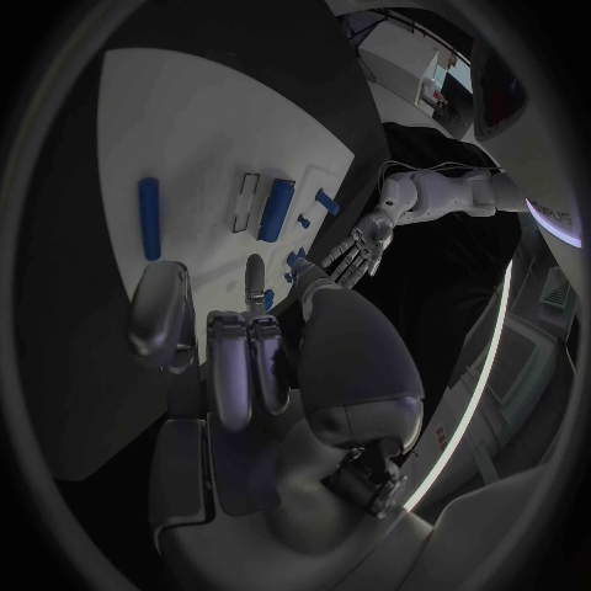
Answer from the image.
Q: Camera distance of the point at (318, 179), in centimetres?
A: 25.6
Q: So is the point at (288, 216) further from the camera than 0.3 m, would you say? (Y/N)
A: N.
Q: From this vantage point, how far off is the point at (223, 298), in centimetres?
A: 23.9
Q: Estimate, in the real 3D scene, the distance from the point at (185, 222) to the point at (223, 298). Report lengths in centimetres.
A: 12.5
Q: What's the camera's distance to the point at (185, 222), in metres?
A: 0.128
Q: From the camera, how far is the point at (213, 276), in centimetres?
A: 19.8
